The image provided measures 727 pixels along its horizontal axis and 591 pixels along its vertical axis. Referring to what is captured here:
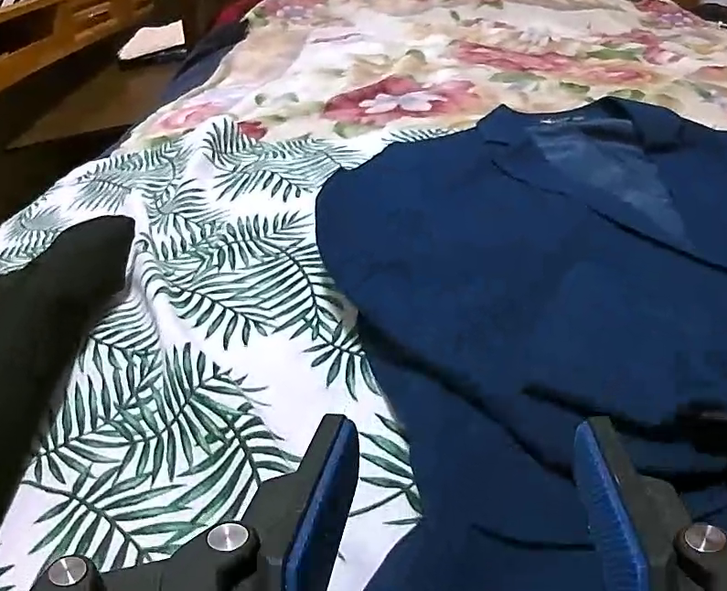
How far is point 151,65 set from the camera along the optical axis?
53.42 inches

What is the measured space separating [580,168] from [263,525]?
483mm

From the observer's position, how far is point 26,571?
19.2 cm

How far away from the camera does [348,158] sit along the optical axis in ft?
1.823

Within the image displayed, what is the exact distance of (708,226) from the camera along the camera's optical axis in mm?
393

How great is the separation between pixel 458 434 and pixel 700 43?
1211 mm

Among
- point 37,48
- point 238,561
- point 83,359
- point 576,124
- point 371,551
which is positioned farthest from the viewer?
point 37,48

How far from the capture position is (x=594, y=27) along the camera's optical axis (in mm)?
1163

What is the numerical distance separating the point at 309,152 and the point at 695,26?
1.222 meters

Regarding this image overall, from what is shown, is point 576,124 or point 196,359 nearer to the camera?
point 196,359

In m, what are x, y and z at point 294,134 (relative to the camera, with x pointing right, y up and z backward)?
(-0.084, 0.186, -0.642)

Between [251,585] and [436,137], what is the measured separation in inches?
20.62

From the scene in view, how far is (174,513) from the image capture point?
218 millimetres

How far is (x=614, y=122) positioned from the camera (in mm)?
547

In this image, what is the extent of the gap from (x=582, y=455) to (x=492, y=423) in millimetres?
129

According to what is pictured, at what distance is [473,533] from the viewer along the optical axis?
181 mm

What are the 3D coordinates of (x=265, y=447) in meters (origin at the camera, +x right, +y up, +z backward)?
(-0.042, -0.063, -0.229)

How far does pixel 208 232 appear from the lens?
1.457 feet

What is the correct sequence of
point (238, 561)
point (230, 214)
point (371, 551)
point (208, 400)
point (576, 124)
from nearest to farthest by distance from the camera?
1. point (238, 561)
2. point (371, 551)
3. point (208, 400)
4. point (230, 214)
5. point (576, 124)

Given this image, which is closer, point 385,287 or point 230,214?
point 385,287

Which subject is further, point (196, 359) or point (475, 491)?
point (196, 359)

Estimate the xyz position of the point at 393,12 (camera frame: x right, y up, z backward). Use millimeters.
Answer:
(53, 709, -1298)

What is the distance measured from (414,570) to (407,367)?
12.4cm
